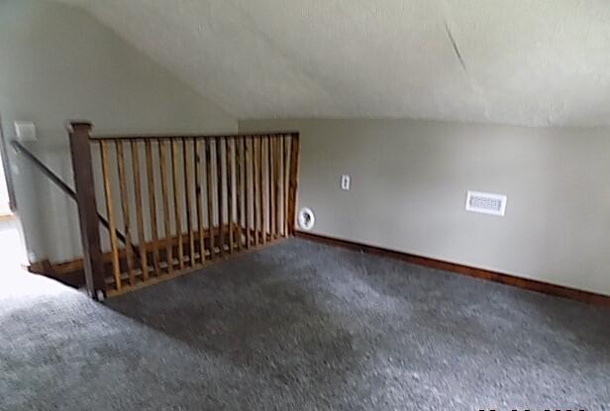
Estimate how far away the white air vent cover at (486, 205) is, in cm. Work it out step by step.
Endpoints: (466, 200), (506, 206)
Physical size ≈ 28.8 cm
Size in the image = sqrt((506 - 466)^2 + (206 - 200)^2) = 40 px
Focal length ≈ 410 px
Distance = focal length * physical size / size in the image = 410 * 28.8 / 40 = 295.2 cm
